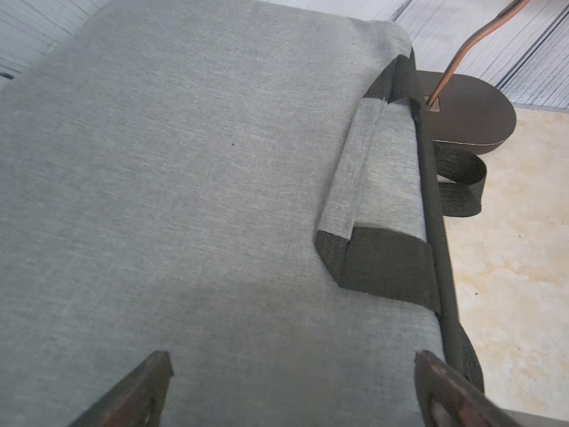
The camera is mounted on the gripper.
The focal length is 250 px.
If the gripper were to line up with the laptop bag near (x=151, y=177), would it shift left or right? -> left
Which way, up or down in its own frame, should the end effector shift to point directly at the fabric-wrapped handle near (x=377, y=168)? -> up
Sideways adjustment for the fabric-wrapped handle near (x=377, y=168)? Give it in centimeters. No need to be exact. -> right 6
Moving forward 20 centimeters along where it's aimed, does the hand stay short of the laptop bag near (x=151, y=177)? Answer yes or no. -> No.
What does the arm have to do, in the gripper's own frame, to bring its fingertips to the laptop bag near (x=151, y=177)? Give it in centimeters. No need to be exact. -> left 8; up 4; forward 9
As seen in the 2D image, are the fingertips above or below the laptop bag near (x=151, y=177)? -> Below.
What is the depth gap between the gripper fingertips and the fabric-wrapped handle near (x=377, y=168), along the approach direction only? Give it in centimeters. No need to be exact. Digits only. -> 9
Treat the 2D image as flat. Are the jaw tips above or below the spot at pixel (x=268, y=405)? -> Above.
